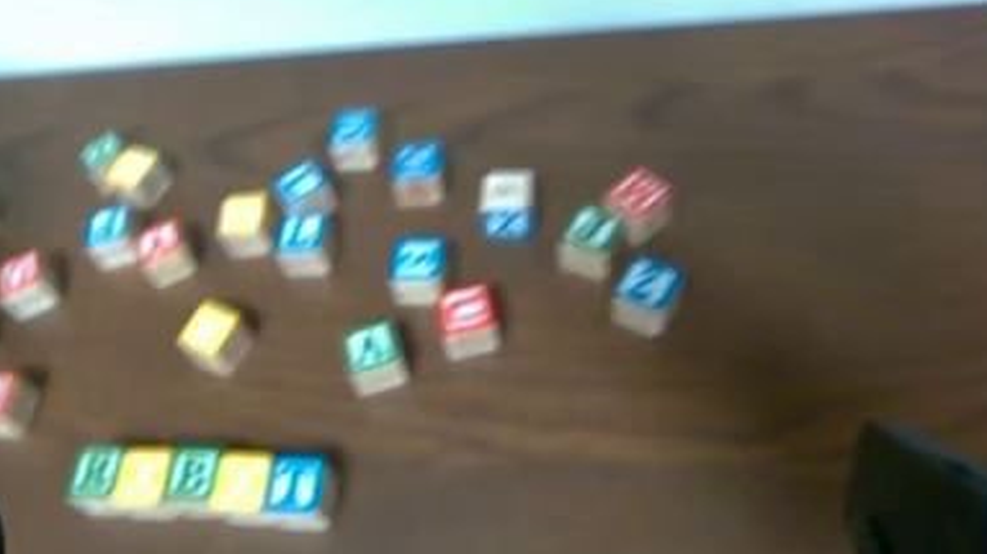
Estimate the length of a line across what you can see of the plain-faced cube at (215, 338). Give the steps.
True size ≈ 3.9 cm
Opposite edges: (199, 364), (235, 310)
Size in pixels = √((235 − 199)² + (364 − 310)²) = 65 px
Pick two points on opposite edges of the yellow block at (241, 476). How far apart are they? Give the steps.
True size ≈ 3.4 cm
Opposite edges: (236, 514), (246, 451)
Size in pixels = √((246 − 236)² + (514 − 451)²) = 64 px
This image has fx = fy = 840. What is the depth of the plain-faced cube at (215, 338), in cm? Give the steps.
Distance = focal length × true size ÷ size in pixels = 840 × 3.9 ÷ 65 = 50.4 cm
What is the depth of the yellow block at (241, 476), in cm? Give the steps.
Distance = focal length × true size ÷ size in pixels = 840 × 3.4 ÷ 64 = 44.6 cm
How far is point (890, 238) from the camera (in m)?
0.504
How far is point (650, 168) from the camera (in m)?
0.571
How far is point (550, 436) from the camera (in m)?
0.470
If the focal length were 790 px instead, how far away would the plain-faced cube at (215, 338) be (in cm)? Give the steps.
Distance = focal length × true size ÷ size in pixels = 790 × 3.9 ÷ 65 = 47.4 cm
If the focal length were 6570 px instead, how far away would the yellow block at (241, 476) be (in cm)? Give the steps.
Distance = focal length × true size ÷ size in pixels = 6570 × 3.4 ÷ 64 = 349.0 cm
